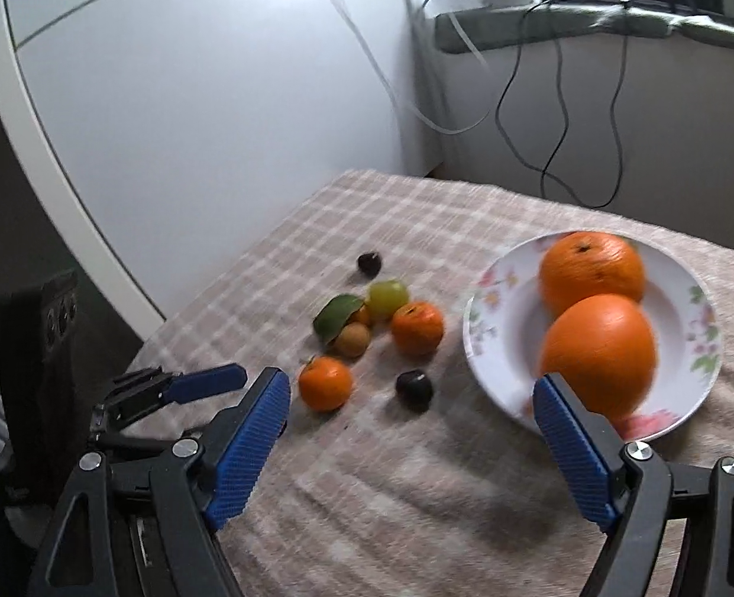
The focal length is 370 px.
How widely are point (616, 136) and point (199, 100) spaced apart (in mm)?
610

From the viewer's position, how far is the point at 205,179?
1.353 feet

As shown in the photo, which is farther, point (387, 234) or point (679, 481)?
point (387, 234)

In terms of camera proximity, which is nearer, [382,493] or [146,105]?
[382,493]

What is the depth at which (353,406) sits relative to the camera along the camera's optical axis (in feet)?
0.808

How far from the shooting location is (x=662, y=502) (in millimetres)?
47

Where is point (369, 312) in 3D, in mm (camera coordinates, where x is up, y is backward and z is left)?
(-11, -296, -2)

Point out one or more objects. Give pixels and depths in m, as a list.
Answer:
- white floral-rimmed plate (495, 294): 0.246 m

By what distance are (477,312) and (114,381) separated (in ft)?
0.846

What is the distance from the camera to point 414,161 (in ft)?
2.255

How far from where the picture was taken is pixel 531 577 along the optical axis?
0.430 ft

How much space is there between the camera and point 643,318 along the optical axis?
5.56 inches

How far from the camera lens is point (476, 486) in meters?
0.179

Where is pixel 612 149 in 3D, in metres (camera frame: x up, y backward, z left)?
(0.242, -0.459, -0.396)

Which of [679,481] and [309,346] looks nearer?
[679,481]

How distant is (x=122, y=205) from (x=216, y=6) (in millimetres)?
270

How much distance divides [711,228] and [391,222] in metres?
0.549

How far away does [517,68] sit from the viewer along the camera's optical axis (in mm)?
467
